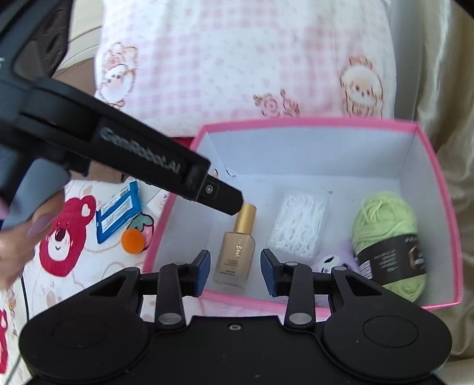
Operator: From the viewpoint of someone looking back toward the camera, is the orange ball right of the bottle seen at 234,261?
Robot: yes
Operator: Suppose the frame were flipped horizontally; would the orange ball then be rightward of the bottle seen at 234,261?
Robot: yes
Operator: Between the pink box seen at 352,158 and the image centre, which has the larger pixel x-coordinate, the object or the centre?
Robot: the object
